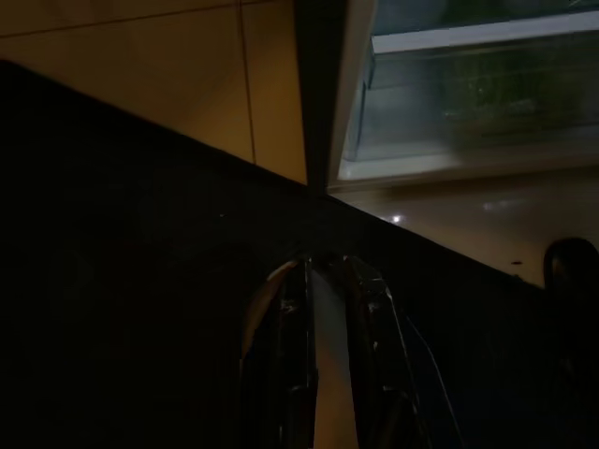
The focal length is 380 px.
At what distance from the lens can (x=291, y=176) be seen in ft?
1.757

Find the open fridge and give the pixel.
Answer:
[328,93]

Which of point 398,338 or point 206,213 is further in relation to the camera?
point 206,213

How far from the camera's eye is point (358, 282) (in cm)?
8.5

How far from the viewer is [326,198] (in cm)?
52.7

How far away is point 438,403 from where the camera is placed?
0.211 feet

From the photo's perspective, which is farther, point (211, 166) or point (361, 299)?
point (211, 166)

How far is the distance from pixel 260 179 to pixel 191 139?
0.119 meters

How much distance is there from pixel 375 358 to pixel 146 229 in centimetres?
49.7

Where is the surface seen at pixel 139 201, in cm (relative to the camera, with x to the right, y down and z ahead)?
(-22.4, -3.6, 52.3)

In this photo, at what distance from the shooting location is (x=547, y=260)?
52.6 cm

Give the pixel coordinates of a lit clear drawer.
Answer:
[469, 103]

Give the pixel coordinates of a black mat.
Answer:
(122, 234)

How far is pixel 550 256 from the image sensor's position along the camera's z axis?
524mm

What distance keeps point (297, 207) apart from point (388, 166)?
0.136m

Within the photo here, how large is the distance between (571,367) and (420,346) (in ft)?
1.802

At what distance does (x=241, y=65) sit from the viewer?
1.894 ft

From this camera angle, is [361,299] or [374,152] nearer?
[361,299]

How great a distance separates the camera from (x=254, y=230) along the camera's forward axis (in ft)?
1.684

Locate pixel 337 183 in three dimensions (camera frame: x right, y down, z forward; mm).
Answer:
(50, -57, 497)
